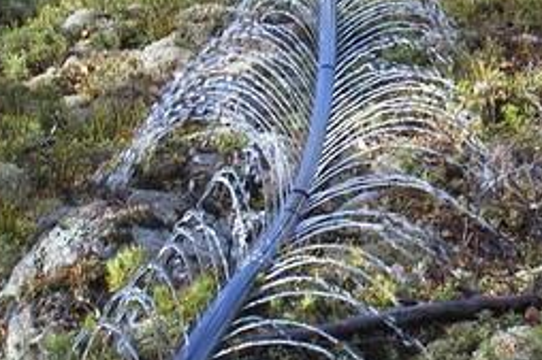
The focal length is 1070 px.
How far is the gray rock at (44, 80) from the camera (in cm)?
897.7
